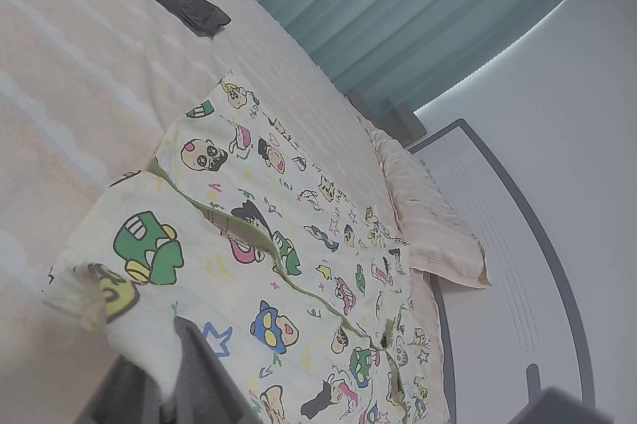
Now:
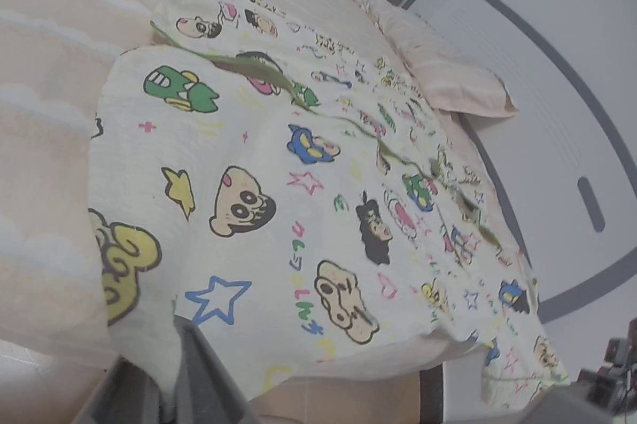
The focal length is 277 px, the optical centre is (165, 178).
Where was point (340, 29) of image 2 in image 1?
[346, 170]
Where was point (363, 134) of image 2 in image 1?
[329, 313]
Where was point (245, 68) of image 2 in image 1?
[235, 225]
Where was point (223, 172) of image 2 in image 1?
hidden
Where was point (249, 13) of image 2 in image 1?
[262, 143]
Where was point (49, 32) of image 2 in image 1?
[32, 122]
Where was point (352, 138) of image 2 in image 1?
[317, 318]
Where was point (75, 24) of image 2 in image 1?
[66, 119]
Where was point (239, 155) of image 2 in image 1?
hidden
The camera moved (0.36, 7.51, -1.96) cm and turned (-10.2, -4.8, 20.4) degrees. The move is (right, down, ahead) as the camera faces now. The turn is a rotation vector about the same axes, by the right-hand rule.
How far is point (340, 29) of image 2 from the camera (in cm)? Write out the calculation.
Same point in image 1: (346, 170)
Lens distortion: too large to triangulate
Estimated depth ≈ 48.9 cm
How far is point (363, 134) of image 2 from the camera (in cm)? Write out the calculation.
Same point in image 1: (329, 313)
Lens distortion: too large to triangulate
Estimated depth ≈ 24.6 cm
